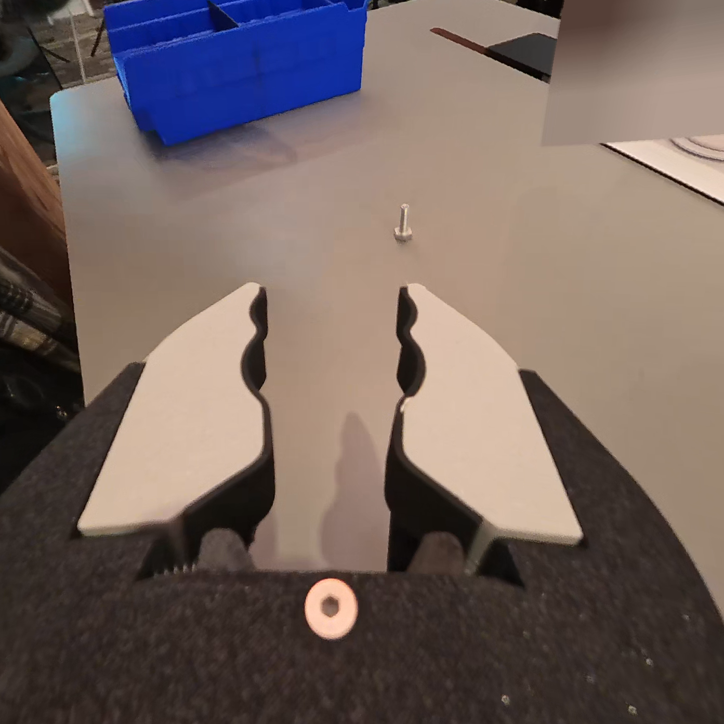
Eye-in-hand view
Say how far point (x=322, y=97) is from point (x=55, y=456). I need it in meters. About 0.561 meters
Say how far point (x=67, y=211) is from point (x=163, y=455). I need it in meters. About 0.455 meters
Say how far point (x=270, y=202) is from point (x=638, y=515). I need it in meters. About 0.392 meters
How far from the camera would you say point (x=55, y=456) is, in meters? About 0.069 meters
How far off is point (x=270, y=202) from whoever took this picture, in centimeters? About 39.1 centimeters
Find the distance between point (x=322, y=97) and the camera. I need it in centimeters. About 50.1 centimeters
